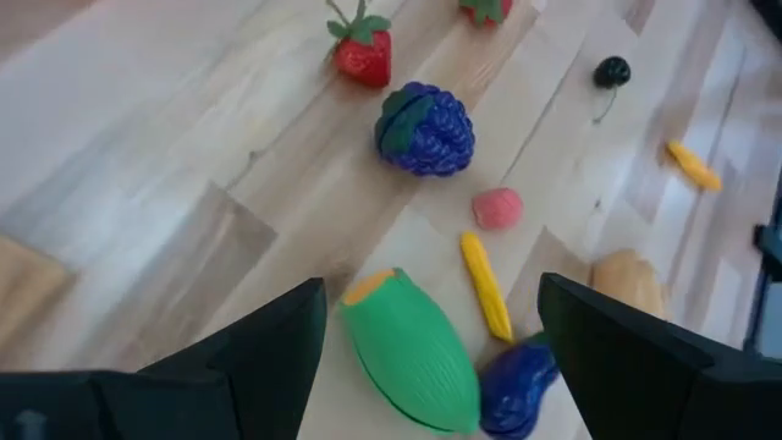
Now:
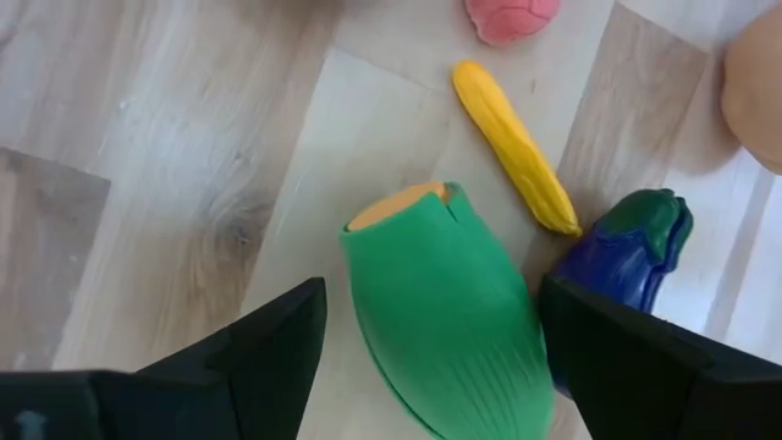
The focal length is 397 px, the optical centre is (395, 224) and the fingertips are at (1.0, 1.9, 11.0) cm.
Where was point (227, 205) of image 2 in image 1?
[332, 268]
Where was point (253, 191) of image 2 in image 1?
[346, 265]
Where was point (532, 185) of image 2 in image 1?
[491, 306]
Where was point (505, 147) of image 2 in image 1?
[481, 281]
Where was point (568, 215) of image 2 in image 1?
[507, 329]
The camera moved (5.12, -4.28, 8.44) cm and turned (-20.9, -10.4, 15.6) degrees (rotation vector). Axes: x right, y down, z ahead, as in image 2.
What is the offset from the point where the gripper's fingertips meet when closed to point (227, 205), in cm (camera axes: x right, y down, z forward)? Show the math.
Same point in image 1: (332, 268)
Lens distortion: small
With the camera's turn undone = (332, 268) rotated by (20.9, 10.4, -15.6) degrees = (398, 128)
Disparity in x = 398 - 227 = 171 px
Pixels from centre = 398 - 395 = 3 px
Depth = (focal length * move right - pixels from centre * move ahead) / disparity = (397 * 5.12 - 3 * 8.44) / 171 = (2032.64 - 25.32) / 171 = 2007.32 / 171 = 11.7 cm
Right of the camera = (x - centre x) * depth / focal length = (227 - 395) * 11.7 / 397 = -5.0 cm
Down from the camera = (y - centre y) * depth / focal length = (205 - 224) * 11.7 / 397 = -0.6 cm
From the fingertips = (right, down, depth) - fingertips = (-5.0, -0.6, 11.7) - (1.0, 1.9, 11.0) = (-6.0, -2.5, 0.7) cm
If I closed now, would that point be between the fingertips? no
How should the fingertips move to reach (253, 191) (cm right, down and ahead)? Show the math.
Same point in image 1: (346, 265)
Lens distortion: small
With the camera's turn undone = (346, 265) rotated by (20.9, 10.4, -15.6) degrees = (411, 121)
Disparity in x = 411 - 253 = 158 px
Pixels from centre = 411 - 395 = 16 px
Depth = (focal length * move right - pixels from centre * move ahead) / disparity = (397 * 5.12 - 16 * 8.44) / 158 = (2032.64 - 135.04) / 158 = 1897.6 / 158 = 12.0 cm
Right of the camera = (x - centre x) * depth / focal length = (253 - 395) * 12.0 / 397 = -4.3 cm
Down from the camera = (y - centre y) * depth / focal length = (191 - 224) * 12.0 / 397 = -1.0 cm
From the fingertips = (right, down, depth) - fingertips = (-4.3, -1.0, 12.0) - (1.0, 1.9, 11.0) = (-5.3, -2.9, 1.0) cm
If I closed now, would that point be between the fingertips? no
